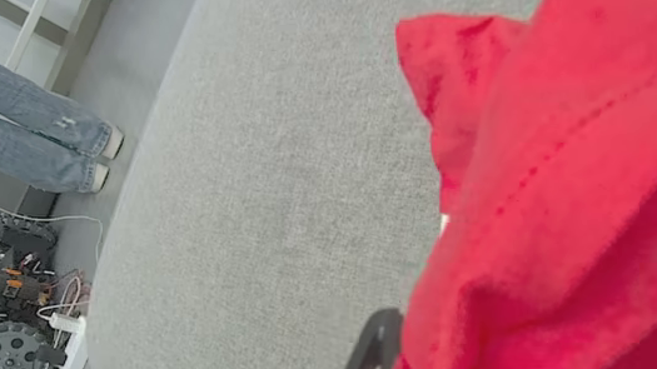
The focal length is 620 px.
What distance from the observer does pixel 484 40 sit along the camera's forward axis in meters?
0.148

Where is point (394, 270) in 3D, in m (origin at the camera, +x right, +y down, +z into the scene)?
(0.023, 0.030, 0.210)

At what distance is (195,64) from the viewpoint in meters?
0.451

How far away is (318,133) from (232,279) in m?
0.087

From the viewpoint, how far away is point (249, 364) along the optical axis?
277mm

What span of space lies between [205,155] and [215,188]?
0.111ft

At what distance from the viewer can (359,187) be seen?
24.2cm

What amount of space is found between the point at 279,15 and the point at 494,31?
0.228 m

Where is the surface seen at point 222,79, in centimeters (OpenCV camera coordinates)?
(-6.4, -6.3, 39.9)

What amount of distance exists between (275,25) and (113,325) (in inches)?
9.07

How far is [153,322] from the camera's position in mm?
379

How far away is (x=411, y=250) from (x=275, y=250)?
0.303 feet

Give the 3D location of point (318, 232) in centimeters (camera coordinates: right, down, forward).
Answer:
(-0.4, 2.0, 25.7)

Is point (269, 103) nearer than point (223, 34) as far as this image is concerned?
Yes

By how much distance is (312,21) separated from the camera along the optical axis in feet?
1.056

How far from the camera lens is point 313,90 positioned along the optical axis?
29.8 cm

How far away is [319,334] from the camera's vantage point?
0.777ft

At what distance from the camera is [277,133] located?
312mm

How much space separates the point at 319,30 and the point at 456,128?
177 mm
